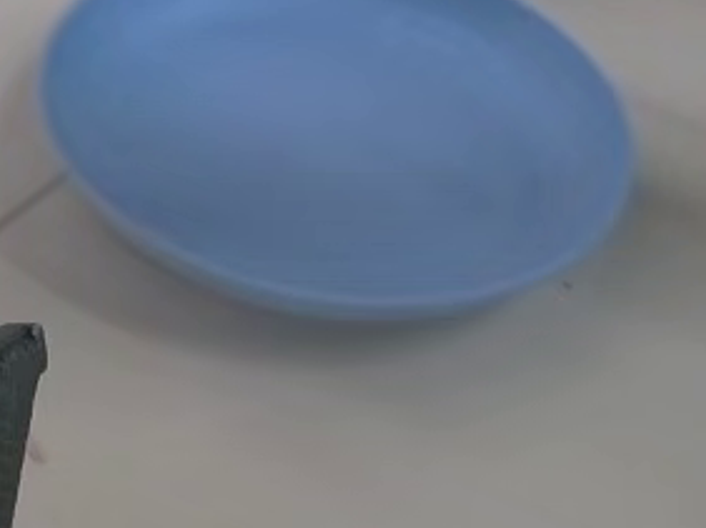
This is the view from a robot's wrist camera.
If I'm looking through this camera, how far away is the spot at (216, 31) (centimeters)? The camera is 37.3 centimeters from the spot at (216, 31).
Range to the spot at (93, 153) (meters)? Approximately 0.306 meters.
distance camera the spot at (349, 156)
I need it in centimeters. The camera is 33.6 centimeters from the spot at (349, 156).
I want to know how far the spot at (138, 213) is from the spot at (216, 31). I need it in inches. It's about 4.3 inches.
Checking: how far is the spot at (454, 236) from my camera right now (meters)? Around 0.312 meters.
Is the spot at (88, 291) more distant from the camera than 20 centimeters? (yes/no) yes
